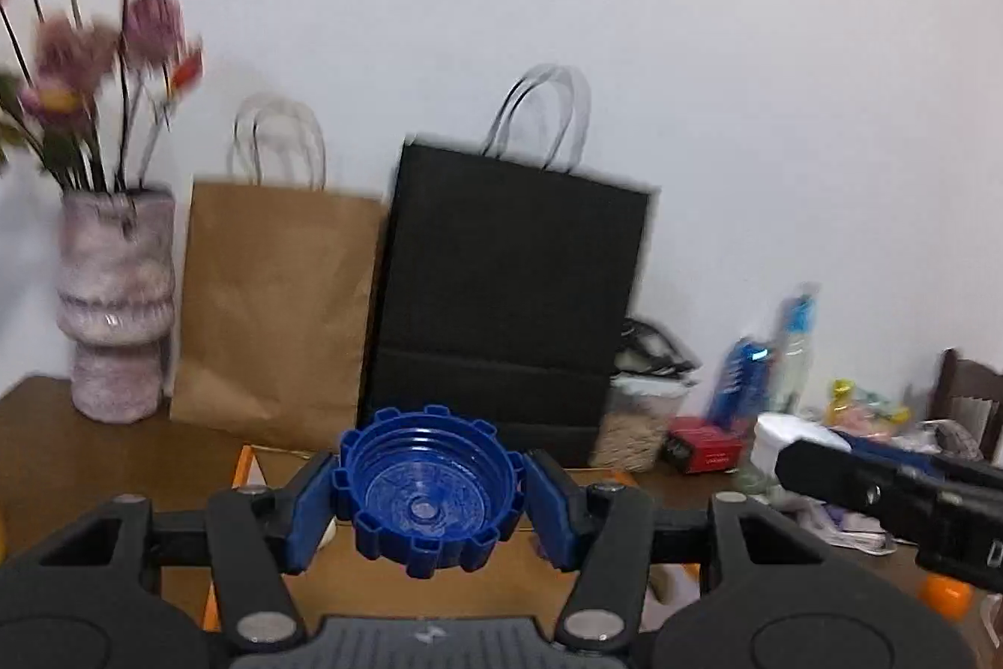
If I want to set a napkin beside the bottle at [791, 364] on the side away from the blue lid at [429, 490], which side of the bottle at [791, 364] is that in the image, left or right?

right

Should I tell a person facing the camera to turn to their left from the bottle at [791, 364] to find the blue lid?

no

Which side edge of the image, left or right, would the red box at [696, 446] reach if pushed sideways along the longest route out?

left

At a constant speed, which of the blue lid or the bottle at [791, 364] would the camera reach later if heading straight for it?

the bottle

